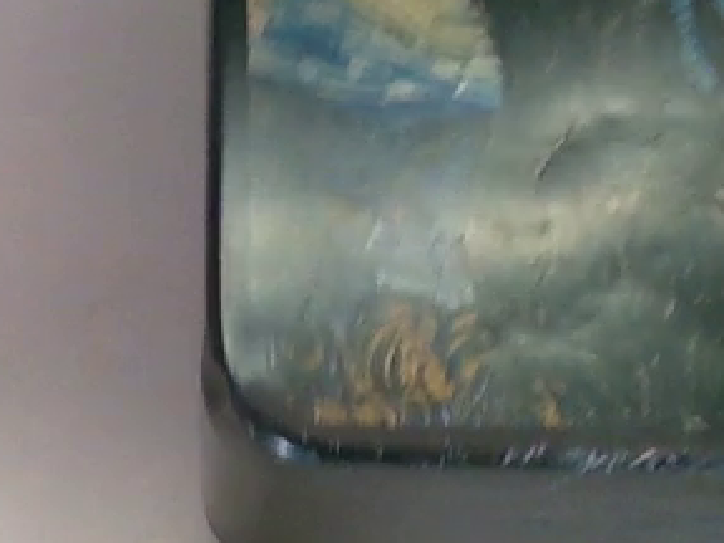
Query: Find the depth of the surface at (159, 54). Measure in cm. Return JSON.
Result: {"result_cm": 23.5}
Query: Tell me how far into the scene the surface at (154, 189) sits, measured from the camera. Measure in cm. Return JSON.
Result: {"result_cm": 21.9}
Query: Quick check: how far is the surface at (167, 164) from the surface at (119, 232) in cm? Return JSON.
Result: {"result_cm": 2.0}
